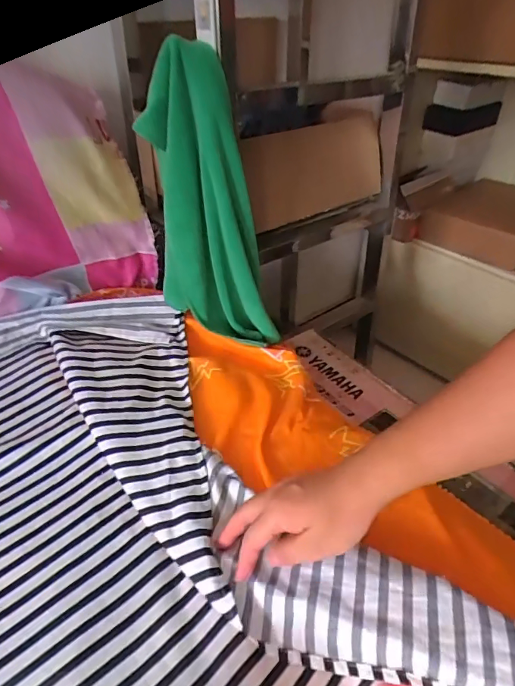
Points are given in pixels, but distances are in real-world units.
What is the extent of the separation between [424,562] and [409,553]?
15 millimetres

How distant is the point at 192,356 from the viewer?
62.7 centimetres

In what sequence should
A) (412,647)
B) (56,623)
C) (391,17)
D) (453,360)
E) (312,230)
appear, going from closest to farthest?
1. (412,647)
2. (56,623)
3. (312,230)
4. (391,17)
5. (453,360)

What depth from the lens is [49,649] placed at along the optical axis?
0.368 meters

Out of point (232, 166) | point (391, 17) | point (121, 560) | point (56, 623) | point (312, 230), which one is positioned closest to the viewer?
point (56, 623)

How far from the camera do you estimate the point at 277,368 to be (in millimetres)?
632

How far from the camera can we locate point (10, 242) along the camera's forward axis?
2.008 ft

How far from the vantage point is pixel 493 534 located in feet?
1.606

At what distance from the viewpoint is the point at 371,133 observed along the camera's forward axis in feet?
2.578

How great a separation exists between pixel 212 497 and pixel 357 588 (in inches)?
6.47

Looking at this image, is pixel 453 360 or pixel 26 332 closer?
pixel 26 332

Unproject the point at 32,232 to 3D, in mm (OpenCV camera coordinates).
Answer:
(-320, -157, 624)

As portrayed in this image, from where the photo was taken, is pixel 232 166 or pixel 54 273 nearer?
pixel 232 166

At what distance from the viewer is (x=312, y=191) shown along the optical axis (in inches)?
34.23

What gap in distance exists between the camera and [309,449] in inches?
20.49

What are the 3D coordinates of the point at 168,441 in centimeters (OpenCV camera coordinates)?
(-10.3, 11.4, 50.9)

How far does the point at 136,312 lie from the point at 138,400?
17.3 centimetres

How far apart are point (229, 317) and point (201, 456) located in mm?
225

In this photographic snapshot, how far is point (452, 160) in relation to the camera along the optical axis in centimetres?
122.9

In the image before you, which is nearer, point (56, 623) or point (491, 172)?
point (56, 623)

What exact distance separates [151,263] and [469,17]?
30.73 inches

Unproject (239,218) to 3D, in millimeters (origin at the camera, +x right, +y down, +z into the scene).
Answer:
(-23, -164, 578)

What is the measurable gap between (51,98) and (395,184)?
59.0cm
